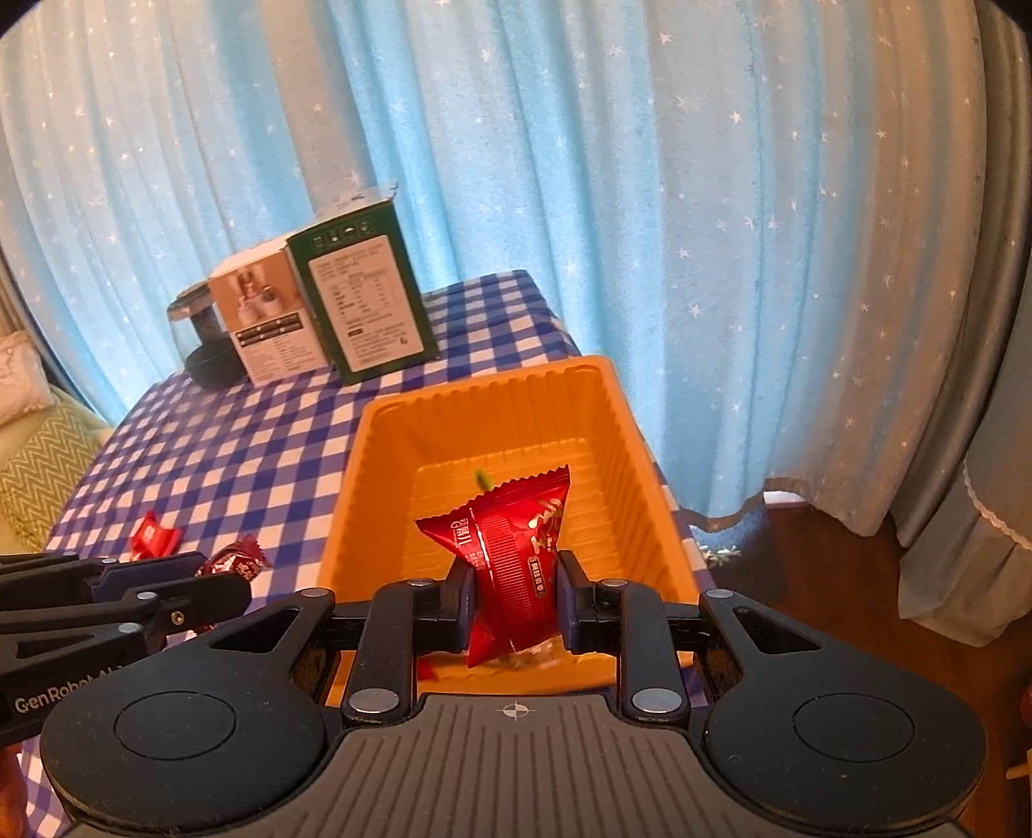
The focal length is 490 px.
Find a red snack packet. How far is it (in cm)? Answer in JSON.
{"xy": [507, 530], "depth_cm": 13.0}
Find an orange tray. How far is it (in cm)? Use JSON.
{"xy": [532, 420], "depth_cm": 41.5}
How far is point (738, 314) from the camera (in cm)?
77.7
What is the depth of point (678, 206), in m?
0.690
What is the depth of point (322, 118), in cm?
58.0
